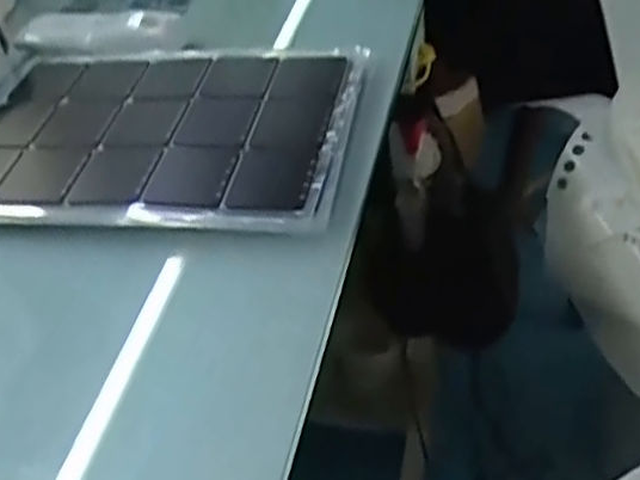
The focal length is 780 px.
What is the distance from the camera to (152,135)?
0.54 m

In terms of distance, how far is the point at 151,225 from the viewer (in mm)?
477

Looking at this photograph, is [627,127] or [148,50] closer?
[148,50]

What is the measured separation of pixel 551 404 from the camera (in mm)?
900

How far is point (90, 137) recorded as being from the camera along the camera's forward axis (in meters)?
0.54

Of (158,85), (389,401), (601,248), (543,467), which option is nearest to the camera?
(158,85)

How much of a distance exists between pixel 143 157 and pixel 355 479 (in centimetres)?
72.6

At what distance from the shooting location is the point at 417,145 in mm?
818

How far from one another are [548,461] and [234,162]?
490 mm

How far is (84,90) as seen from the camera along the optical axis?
0.60 metres

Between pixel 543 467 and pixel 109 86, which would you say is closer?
pixel 109 86

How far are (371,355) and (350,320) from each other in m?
0.06

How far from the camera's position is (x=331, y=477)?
1113 millimetres

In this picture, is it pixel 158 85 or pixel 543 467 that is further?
pixel 543 467

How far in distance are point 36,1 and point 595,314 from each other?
2.191 feet

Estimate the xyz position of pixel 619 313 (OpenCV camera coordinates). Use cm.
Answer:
(26.9, 6.6, 71.0)

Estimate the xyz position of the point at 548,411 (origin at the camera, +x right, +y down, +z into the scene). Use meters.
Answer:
(0.261, 0.196, 0.901)

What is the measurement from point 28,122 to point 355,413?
0.70 metres

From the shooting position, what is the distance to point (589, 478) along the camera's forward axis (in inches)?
32.36

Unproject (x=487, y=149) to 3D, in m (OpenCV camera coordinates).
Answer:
(0.204, -0.110, 0.957)

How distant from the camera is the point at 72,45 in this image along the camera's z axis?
66.7 cm

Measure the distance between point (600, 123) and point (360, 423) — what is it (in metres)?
0.57

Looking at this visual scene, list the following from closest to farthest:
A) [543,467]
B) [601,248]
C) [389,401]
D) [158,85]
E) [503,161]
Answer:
[158,85] < [601,248] < [543,467] < [503,161] < [389,401]
